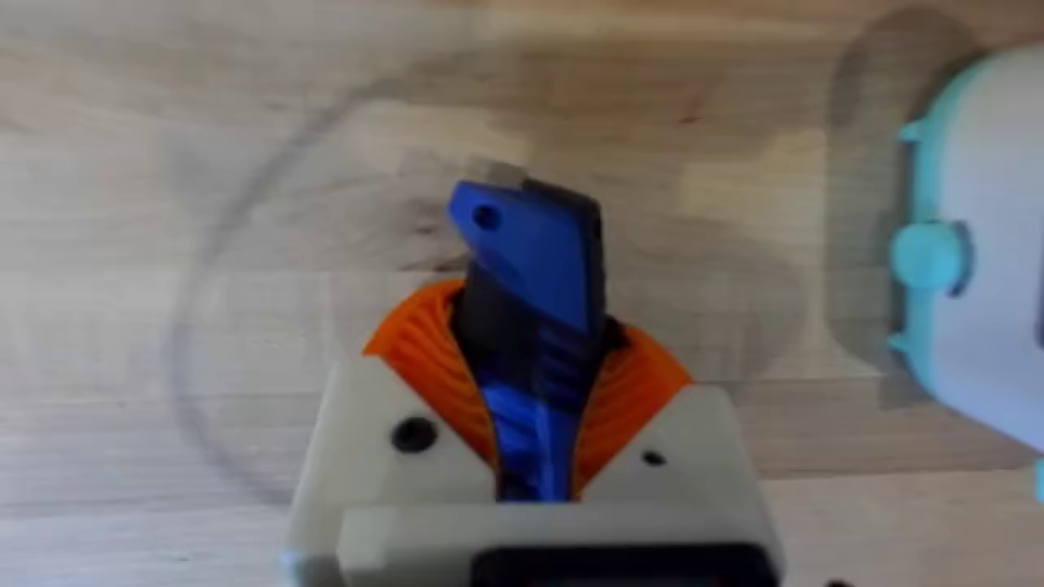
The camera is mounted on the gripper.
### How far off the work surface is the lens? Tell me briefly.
It's 0.223 m up.

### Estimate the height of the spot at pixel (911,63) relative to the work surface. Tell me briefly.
Its height is 0.000 m.

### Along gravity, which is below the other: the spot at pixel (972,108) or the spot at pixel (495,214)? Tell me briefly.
The spot at pixel (972,108) is lower.

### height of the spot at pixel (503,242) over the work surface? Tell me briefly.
It's 0.078 m up.

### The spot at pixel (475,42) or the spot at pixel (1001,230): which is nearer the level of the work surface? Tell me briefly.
It's the spot at pixel (475,42).

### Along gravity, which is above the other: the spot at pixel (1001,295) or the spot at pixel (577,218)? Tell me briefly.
The spot at pixel (577,218) is higher.

